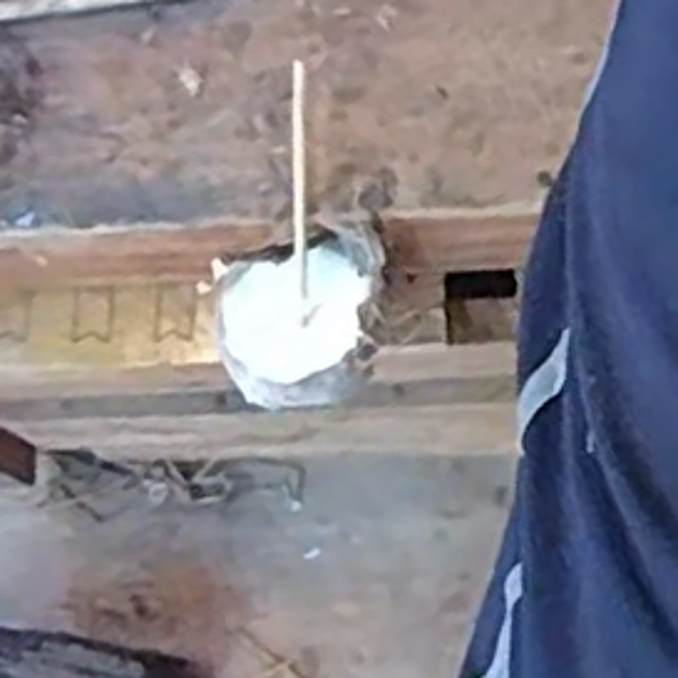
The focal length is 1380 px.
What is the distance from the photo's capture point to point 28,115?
1.509 feet

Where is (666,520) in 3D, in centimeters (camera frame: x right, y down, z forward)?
(8.5, 4.7, 34.9)

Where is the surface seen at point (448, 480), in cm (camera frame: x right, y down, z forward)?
(5.6, 7.3, 70.6)

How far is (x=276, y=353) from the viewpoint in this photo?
1.495 ft

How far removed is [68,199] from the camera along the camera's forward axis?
0.449 meters

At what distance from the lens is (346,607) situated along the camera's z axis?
27.36 inches

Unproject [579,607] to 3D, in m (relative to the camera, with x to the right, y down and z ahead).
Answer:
(0.064, 0.071, 0.359)

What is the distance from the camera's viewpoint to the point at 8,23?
46.8cm

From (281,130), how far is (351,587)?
1.037 feet

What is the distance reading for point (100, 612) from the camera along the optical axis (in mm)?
709

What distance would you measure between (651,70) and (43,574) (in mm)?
470

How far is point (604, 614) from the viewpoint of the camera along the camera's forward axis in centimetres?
35.3

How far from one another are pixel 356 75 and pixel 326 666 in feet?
1.130

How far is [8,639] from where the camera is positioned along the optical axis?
26.45 inches

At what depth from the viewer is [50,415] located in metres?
0.581

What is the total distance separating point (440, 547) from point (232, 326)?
279 mm

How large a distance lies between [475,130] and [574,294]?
0.084 m
